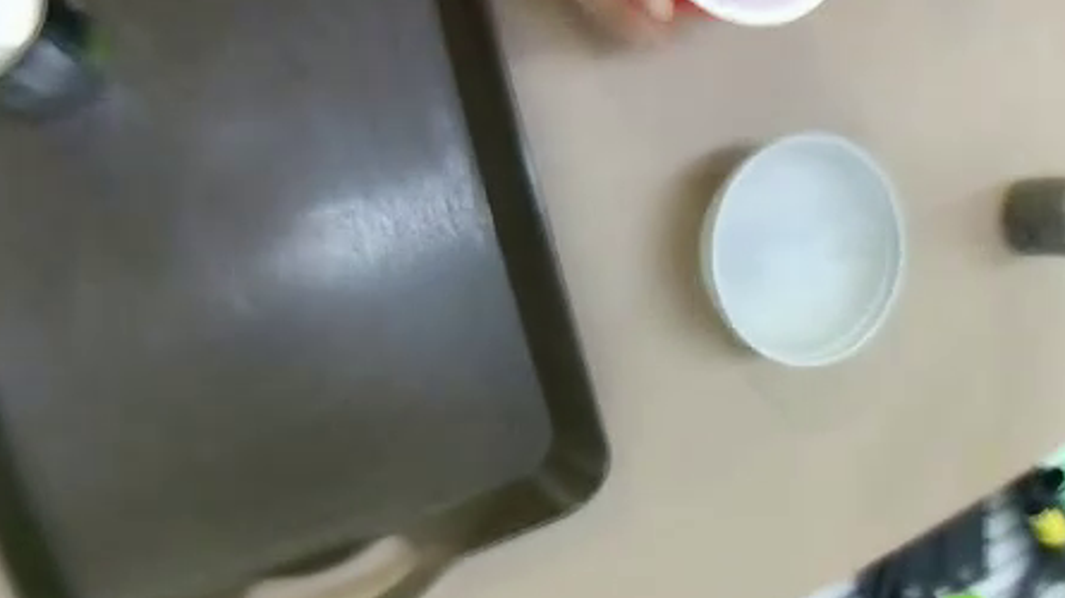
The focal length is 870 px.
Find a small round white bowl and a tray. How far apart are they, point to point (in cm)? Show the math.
Small round white bowl: pixel (802, 228), depth ~ 44.8 cm
Tray: pixel (242, 314), depth ~ 35.4 cm
Difference in the image plane ~ 26.4 cm
Depth difference = 44.8 - 35.4 = 9.4 cm
Straight-line distance = sqrt(difference in the image plane**2 + depth difference**2) = sqrt(26.4**2 + 9.4**2) = 28.0 cm
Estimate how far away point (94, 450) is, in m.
0.329
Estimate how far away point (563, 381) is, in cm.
40.6
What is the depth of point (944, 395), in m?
0.509
